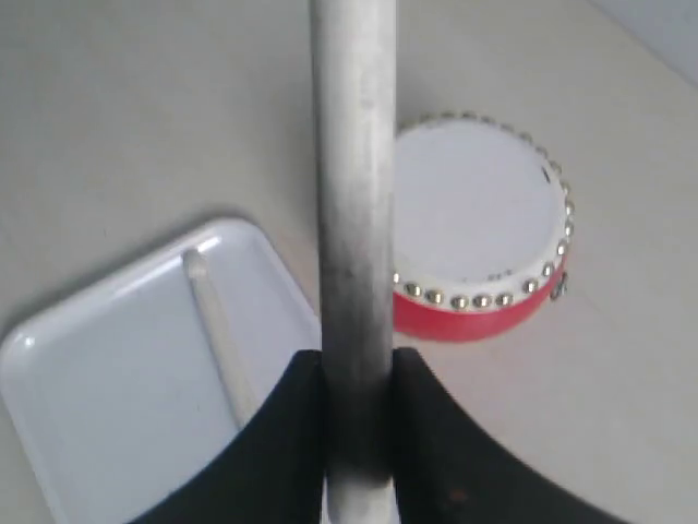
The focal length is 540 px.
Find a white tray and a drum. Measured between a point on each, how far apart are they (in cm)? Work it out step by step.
White tray: pixel (115, 393), depth ≈ 34.7 cm
Drum: pixel (485, 207), depth ≈ 26.9 cm
Gap in the image plane ≈ 24.6 cm
Depth gap = 34.7 - 26.9 = 7.8 cm
Total distance = √(gap in the image plane² + depth gap²) = √(24.6² + 7.8²) = 25.8 cm
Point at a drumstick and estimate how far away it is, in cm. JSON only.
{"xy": [231, 370], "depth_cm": 35.1}
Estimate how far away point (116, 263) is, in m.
0.381
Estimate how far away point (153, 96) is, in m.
0.432
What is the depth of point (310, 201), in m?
0.396
